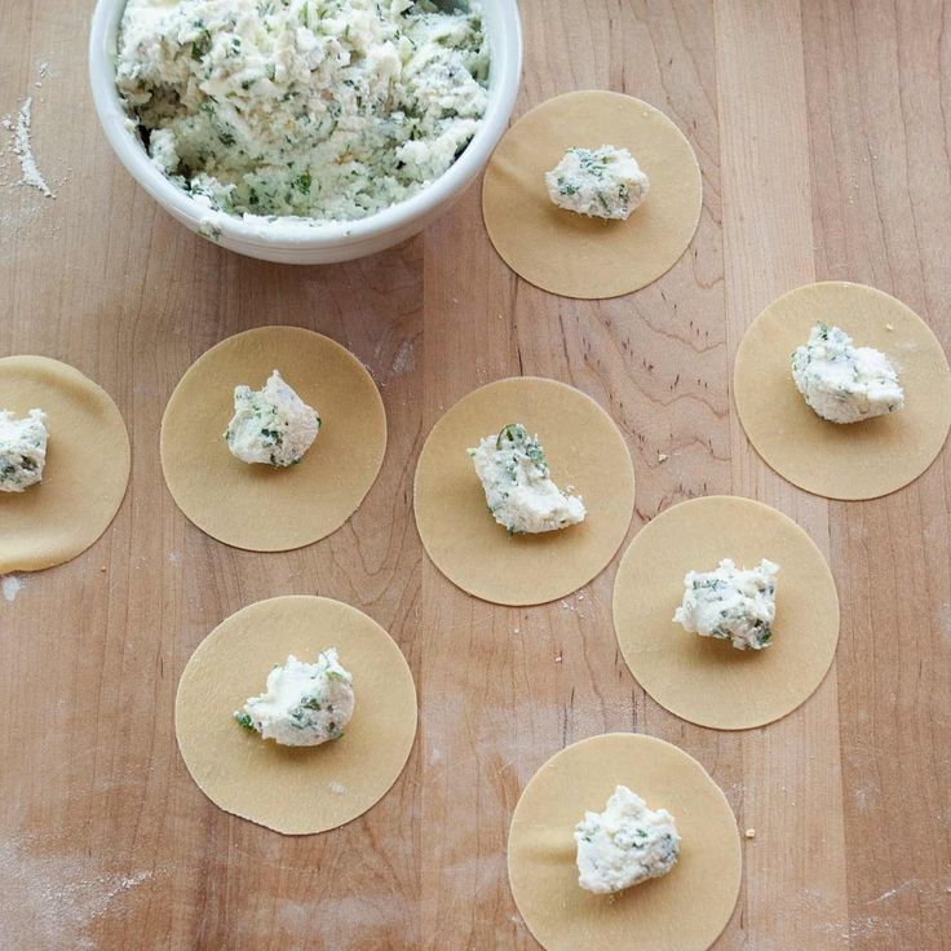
The width across the yellow pasta dough seen at column 296, row 769 works out to 7 centimeters.
The distance from the camera to the yellow pasta dough seen at column 296, row 769 comes out to 53 centimeters.
